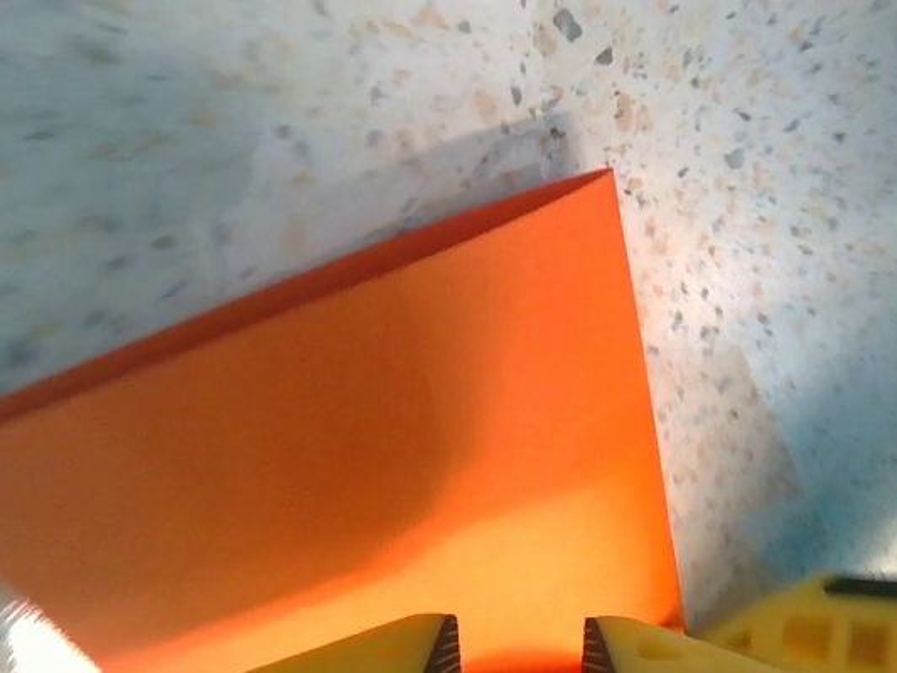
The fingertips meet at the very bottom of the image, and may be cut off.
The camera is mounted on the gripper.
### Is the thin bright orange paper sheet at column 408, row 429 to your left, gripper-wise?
Yes.

